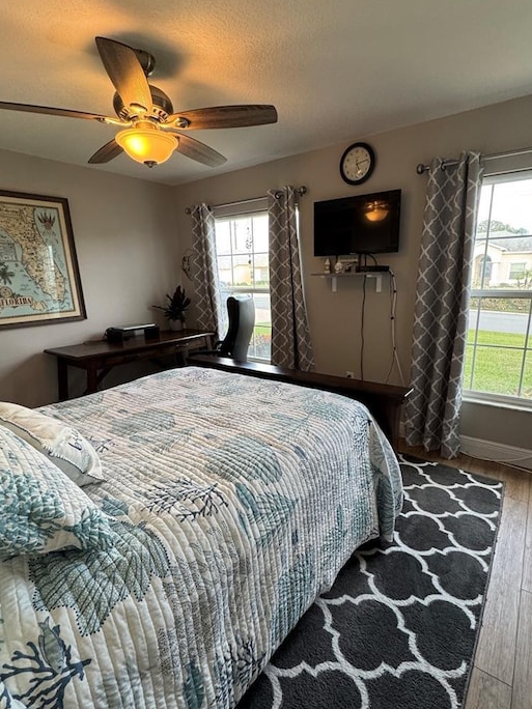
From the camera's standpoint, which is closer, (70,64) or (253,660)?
(253,660)

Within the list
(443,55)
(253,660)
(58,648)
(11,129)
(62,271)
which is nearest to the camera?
(58,648)

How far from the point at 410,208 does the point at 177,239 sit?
2.74 meters

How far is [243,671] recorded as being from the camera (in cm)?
104

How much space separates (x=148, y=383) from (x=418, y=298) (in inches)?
78.6

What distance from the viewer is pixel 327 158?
302cm

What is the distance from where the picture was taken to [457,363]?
2.46 meters

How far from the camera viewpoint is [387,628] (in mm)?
1342

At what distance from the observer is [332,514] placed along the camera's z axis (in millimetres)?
1424

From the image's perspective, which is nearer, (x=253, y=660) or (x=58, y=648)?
(x=58, y=648)

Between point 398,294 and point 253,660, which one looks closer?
point 253,660

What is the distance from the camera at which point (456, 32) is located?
163 centimetres

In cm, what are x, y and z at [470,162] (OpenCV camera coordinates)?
(135, -126, 230)

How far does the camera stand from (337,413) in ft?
5.48

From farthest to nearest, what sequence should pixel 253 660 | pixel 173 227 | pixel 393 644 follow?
1. pixel 173 227
2. pixel 393 644
3. pixel 253 660

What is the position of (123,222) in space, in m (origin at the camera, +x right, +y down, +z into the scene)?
(-1.48, -1.38, 3.83)

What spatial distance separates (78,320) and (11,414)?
2.55m

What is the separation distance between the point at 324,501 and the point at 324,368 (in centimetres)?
204

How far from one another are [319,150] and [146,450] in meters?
2.85

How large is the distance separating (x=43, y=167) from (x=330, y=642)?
399 cm

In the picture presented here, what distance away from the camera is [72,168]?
3.40 metres

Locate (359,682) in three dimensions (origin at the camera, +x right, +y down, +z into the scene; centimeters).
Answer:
(32, 113, 117)

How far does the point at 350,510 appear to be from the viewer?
5.06ft
